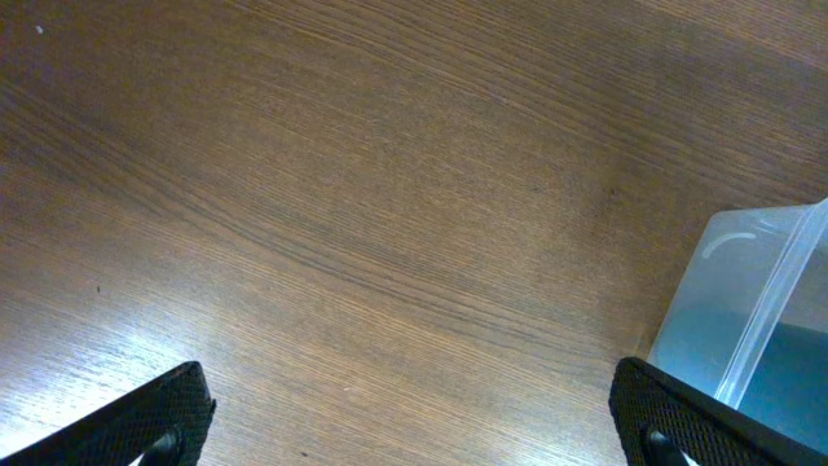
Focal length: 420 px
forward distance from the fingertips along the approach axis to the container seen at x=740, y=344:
3.7 inches
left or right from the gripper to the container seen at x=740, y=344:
right
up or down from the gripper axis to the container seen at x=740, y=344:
down
